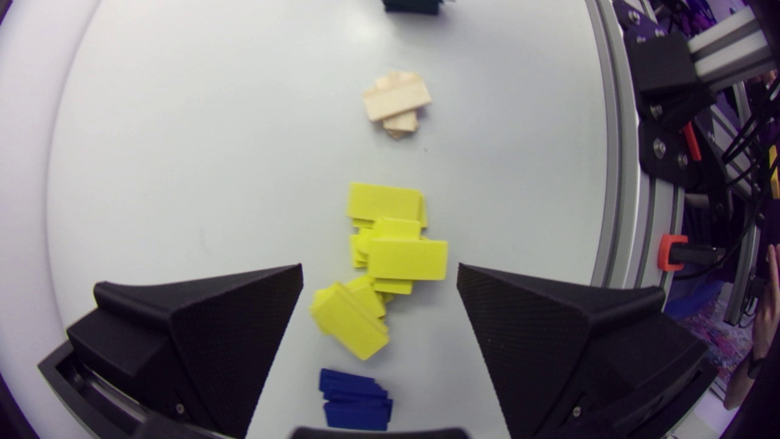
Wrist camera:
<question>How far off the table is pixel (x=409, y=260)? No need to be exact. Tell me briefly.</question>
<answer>It's 31 mm up.</answer>
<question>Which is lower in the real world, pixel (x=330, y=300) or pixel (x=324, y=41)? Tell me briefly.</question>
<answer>It's pixel (x=324, y=41).</answer>
